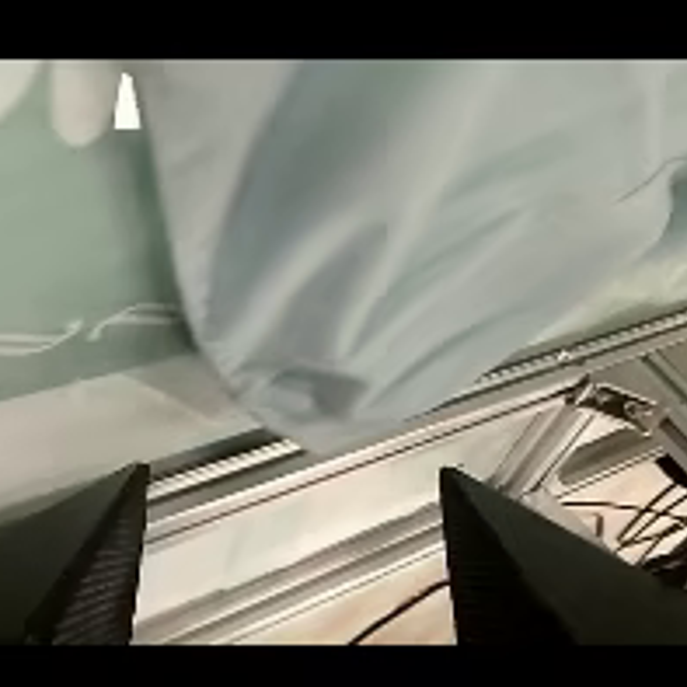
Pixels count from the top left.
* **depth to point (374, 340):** 26 centimetres
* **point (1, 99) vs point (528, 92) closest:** Point (1, 99)
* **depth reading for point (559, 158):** 25 centimetres
